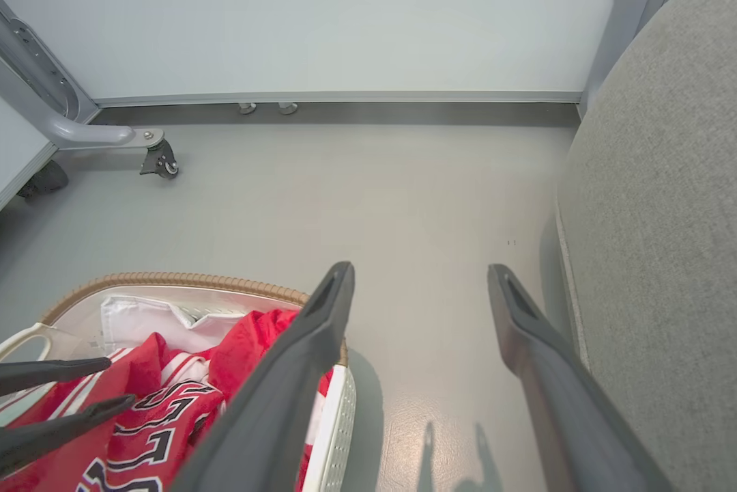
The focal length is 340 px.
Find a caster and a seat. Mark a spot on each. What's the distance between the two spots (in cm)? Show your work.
Caster: pixel (153, 154), depth ~ 56.4 cm
Seat: pixel (709, 204), depth ~ 15.4 cm
Difference in the image plane ~ 59.5 cm
Depth difference = 56.4 - 15.4 = 41.0 cm
Distance = sqrt(difference in the image plane**2 + depth difference**2) = sqrt(59.5**2 + 41.0**2) = 72.3 cm
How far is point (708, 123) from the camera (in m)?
0.164
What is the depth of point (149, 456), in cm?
22.4
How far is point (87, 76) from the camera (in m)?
0.592
